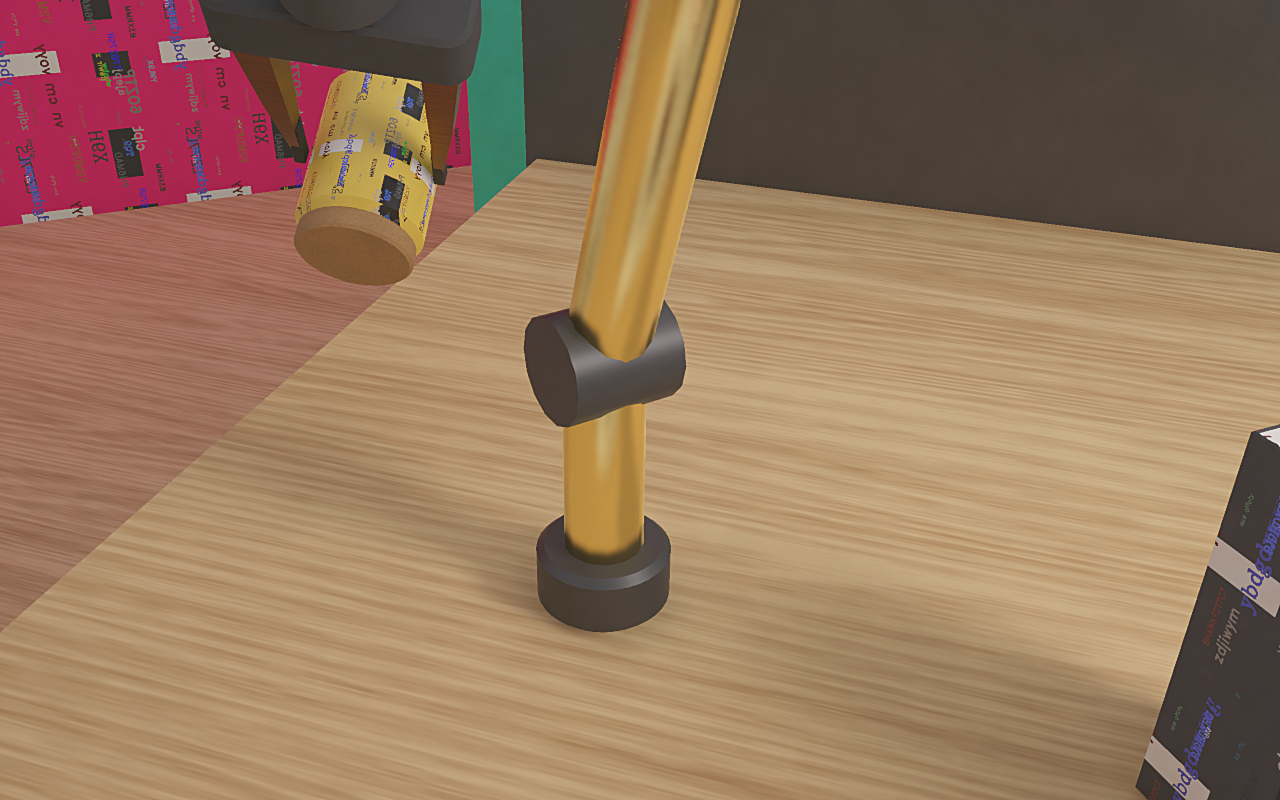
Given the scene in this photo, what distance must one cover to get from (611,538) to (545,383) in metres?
0.090

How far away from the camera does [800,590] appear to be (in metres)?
0.653

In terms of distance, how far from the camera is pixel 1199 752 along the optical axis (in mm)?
499

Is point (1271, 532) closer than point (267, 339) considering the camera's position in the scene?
Yes

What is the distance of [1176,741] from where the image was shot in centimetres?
51.0

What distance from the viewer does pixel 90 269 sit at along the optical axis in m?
2.637

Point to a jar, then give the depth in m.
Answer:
(367, 181), 0.754 m

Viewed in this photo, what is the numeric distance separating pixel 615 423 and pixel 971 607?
223 millimetres

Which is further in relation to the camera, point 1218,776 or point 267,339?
point 267,339

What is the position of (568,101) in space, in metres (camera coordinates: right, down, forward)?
(-0.069, -0.288, 1.177)

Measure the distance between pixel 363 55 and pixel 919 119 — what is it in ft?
1.947

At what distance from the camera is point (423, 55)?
2.102ft

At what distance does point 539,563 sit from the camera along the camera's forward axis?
24.48 inches

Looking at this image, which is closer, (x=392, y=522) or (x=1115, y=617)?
(x=1115, y=617)

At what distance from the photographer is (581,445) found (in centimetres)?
58.0

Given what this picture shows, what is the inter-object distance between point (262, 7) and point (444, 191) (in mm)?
2472

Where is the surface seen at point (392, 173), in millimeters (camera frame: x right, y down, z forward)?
(-155, -142, 763)

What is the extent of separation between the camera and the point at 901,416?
808 millimetres
